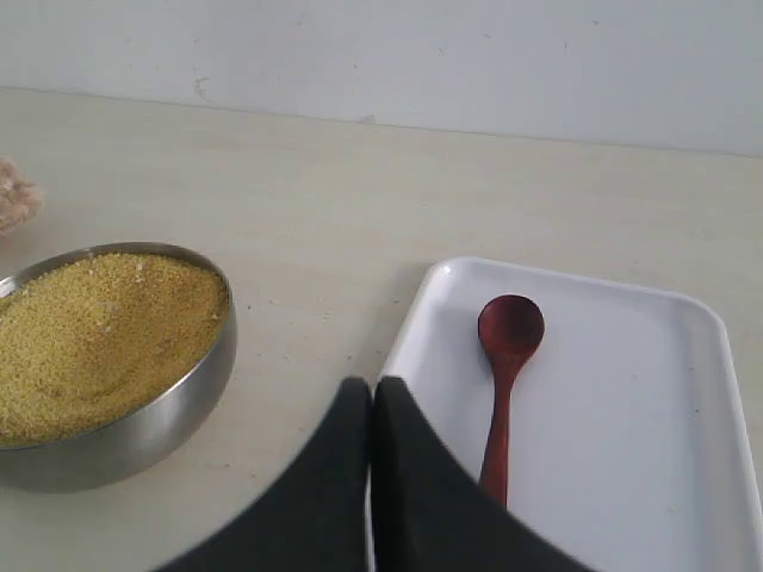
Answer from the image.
In the tool frame, the bowl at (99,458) is offset from the fingertips by 5 inches left, 4 inches down and 4 inches forward.
Relative to the gripper, the smooth dark wooden spoon is on the right.
The move that takes the tool tip to the white tray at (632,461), in its own frame, is 5 inches right, 5 inches down and 6 inches forward.
Along the tool axis, the smooth dark wooden spoon sits beyond the tool tip by 9 inches.
